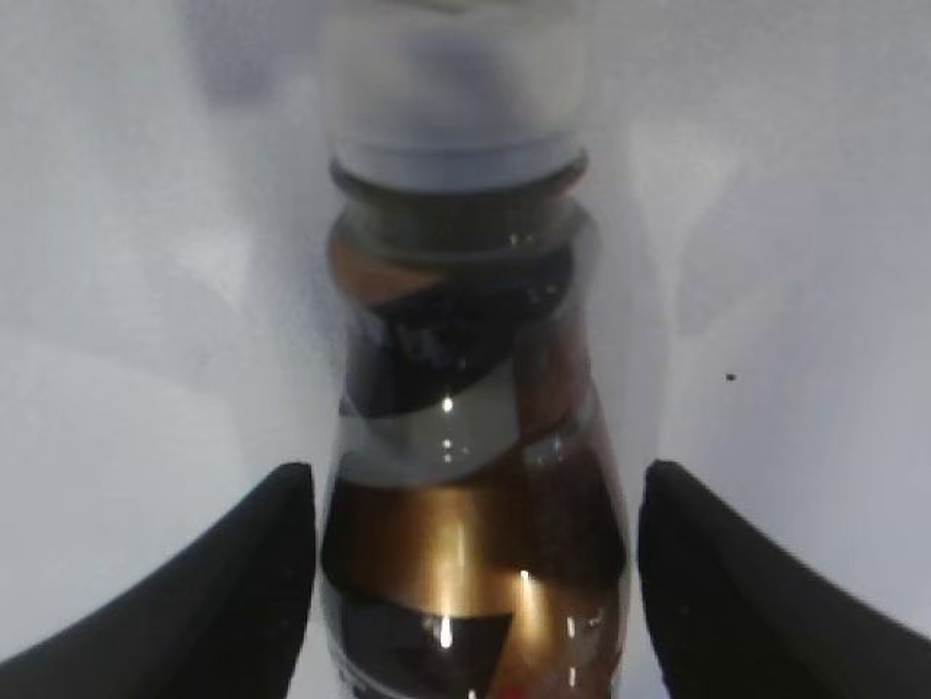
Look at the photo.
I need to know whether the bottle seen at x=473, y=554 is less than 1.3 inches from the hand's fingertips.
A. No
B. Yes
B. Yes

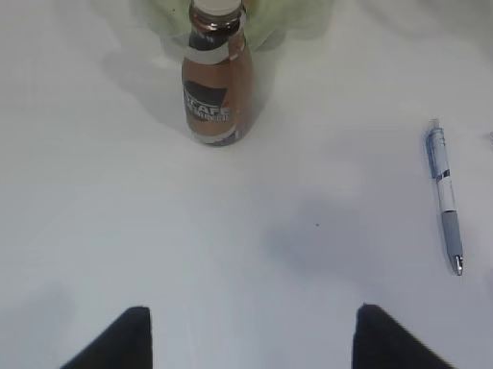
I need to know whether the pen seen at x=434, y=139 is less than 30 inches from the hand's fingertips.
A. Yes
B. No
A. Yes

